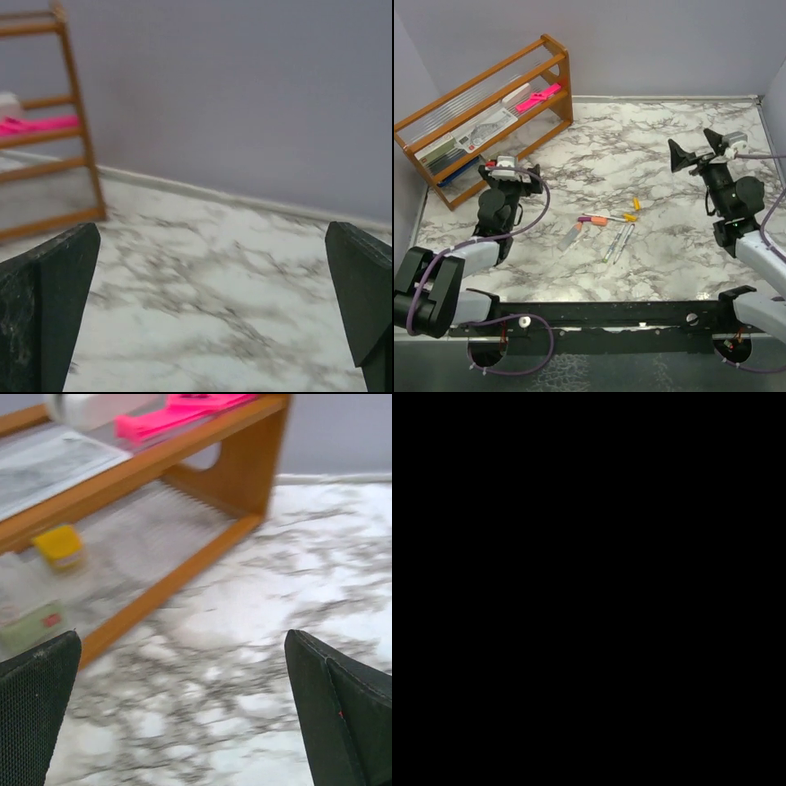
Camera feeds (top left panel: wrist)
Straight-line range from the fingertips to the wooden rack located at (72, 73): 41.7 centimeters.
